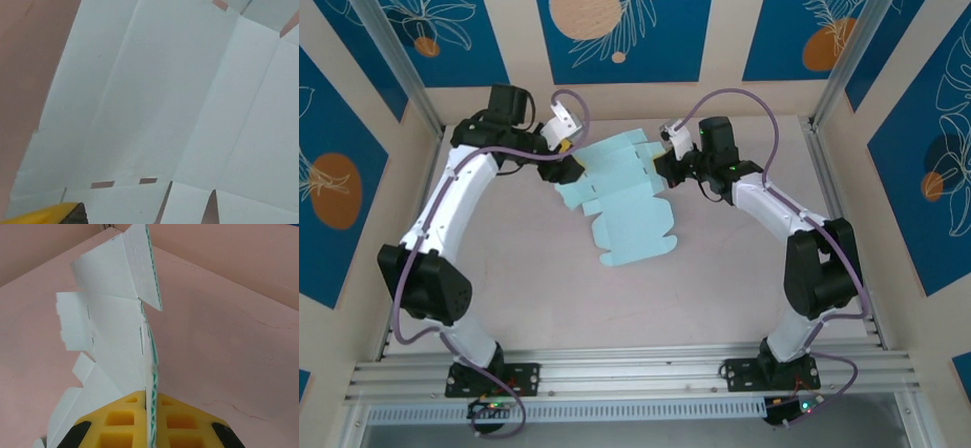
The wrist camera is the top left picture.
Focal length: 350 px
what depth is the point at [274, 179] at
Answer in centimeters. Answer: Approx. 30.0 centimeters
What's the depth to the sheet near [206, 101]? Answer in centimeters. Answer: Approx. 28.1 centimeters
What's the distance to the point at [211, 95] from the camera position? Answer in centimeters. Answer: Approx. 28.0 centimeters
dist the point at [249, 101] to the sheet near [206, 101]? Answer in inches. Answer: Approx. 1.5 inches
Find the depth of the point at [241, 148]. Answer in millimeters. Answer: Approx. 296 millimeters
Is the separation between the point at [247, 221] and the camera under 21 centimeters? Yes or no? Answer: No
